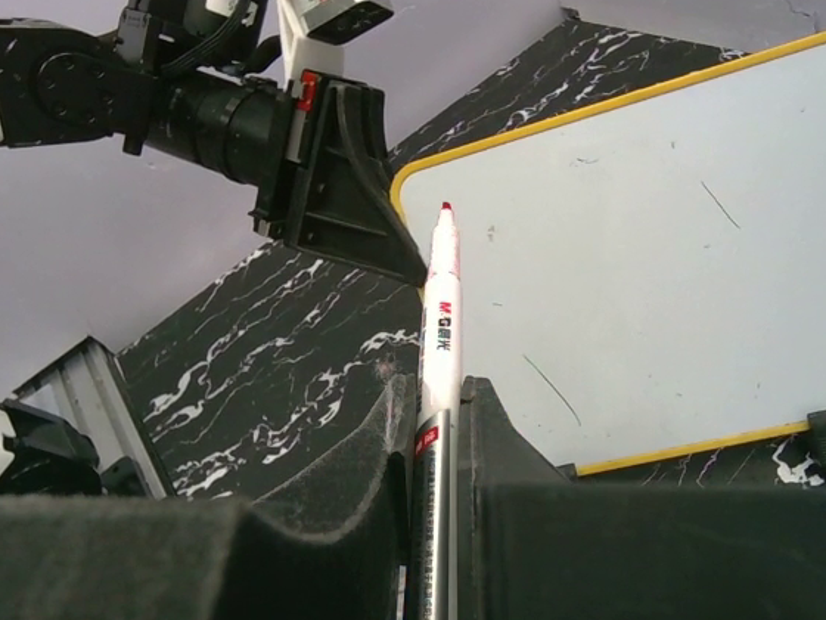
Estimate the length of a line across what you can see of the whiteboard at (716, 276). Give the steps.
Real size ≈ 20.9 cm
Endpoints: (657, 86), (767, 436)
Apparent size = √((767 - 657)² + (436 - 86)²) = 367 px
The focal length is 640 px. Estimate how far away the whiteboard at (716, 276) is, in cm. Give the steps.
Depth = focal length · real size / apparent size = 640 · 20.9 / 367 = 36.4 cm
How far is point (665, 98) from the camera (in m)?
0.34
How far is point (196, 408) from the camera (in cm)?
58.6
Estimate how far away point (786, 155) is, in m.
0.34
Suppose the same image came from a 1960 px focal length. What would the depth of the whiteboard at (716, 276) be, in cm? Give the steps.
Depth = focal length · real size / apparent size = 1960 · 20.9 / 367 = 111.6 cm
